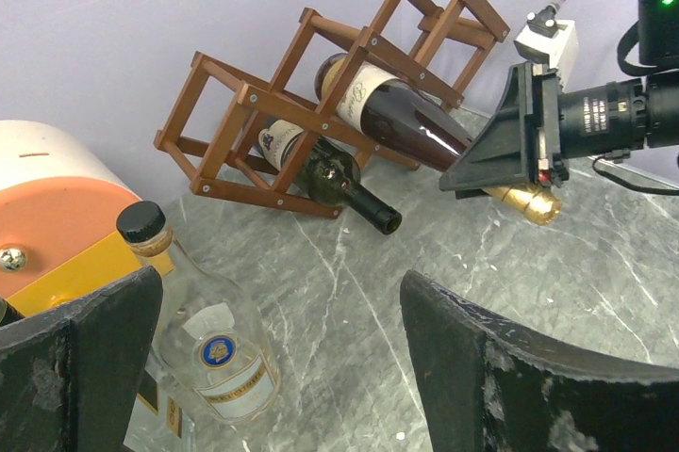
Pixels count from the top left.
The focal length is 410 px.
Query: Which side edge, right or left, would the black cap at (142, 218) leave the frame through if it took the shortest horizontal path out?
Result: left
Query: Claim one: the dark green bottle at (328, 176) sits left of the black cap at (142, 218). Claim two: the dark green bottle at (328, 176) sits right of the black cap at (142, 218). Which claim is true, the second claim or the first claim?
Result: the second claim
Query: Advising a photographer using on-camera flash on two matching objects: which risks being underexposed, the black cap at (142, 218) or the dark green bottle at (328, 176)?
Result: the dark green bottle
